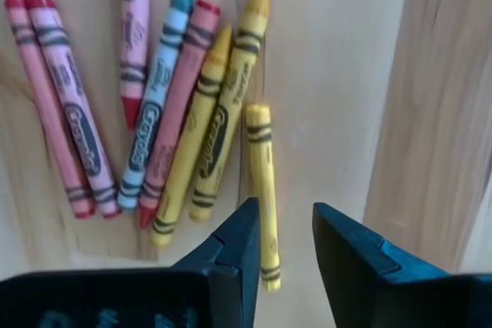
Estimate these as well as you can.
Prompt: Determine if the red crayon located at (x=199, y=36) is positioned left of the end effector.
Response: Yes

Prompt: Please say if the yellow crayon located at (x=253, y=23) is on the left or right of the tool.
Response: Left

Prompt: Homework: in the wrist camera image, how far above or below the gripper axis is the red crayon located at (x=199, y=36)? Give it in inches. Round it.
Response: Up: 2 in

